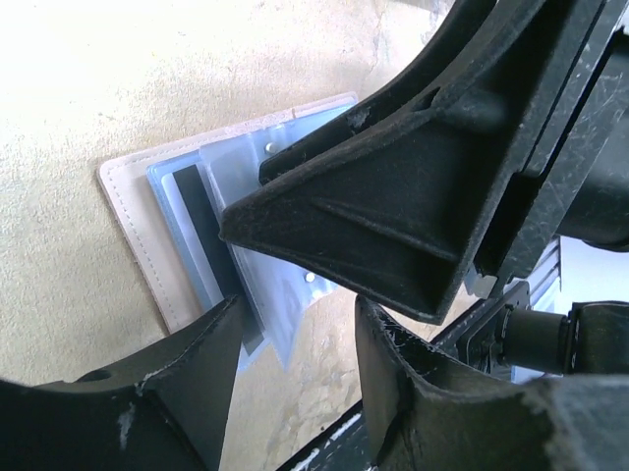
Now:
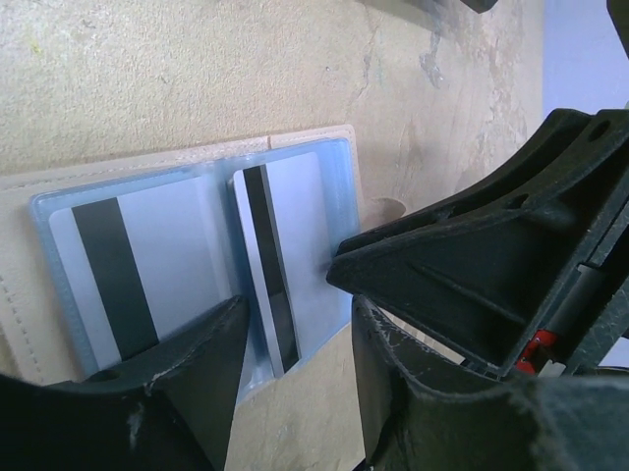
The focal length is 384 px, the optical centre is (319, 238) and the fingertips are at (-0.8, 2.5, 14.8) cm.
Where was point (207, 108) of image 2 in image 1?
[259, 88]
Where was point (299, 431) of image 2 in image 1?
[337, 342]
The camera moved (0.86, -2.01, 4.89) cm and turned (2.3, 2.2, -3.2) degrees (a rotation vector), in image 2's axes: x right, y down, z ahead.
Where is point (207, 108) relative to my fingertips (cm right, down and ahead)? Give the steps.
Match in image 1: (259, 88)
Lens distortion: small
Corrected for the turn = (259, 88) rotated by (-2.3, -2.2, 3.2) degrees = (253, 101)
Shift in x = 253 - 207 = 46 px
Pixels from centre = 253 - 319 = -66 px
Depth = (focal length * move right - pixels from centre * move ahead) / shift = (384 * 0.86 - (-66) * 4.89) / 46 = (330.24 - (-322.74)) / 46 = 652.98 / 46 = 14.2 cm
Right of the camera = (x - centre x) * depth / focal length = (207 - 319) * 14.2 / 384 = -4.1 cm
Down from the camera = (y - centre y) * depth / focal length = (108 - 238) * 14.2 / 384 = -4.8 cm
From the fingertips = (right, down, depth) - fingertips = (-4.1, -4.8, 14.2) - (-0.8, 2.5, 14.8) = (-3.3, -7.3, -0.6) cm
Would closing now pinch that exact spot? no
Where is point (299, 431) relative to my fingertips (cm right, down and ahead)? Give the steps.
Match in image 1: (337, 342)
Lens distortion: small
Corrected for the turn = (337, 342) rotated by (-2.3, -2.2, 3.2) degrees = (316, 359)
Shift in y = 359 - 431 = -72 px
Pixels from centre = 359 - 238 = 121 px
Depth = (focal length * move down - pixels from centre * move ahead) / shift = (384 * (-2.01) - 121 * 4.89) / (-72) = (-771.84 - 591.69) / (-72) = -1363.53 / (-72) = 18.9 cm
Right of the camera = (x - centre x) * depth / focal length = (299 - 319) * 18.9 / 384 = -1.0 cm
Down from the camera = (y - centre y) * depth / focal length = (431 - 238) * 18.9 / 384 = 9.5 cm
From the fingertips = (right, down, depth) - fingertips = (-1.0, 9.5, 18.9) - (-0.8, 2.5, 14.8) = (-0.2, 7.0, 4.1) cm
Would closing now pinch that exact spot? no
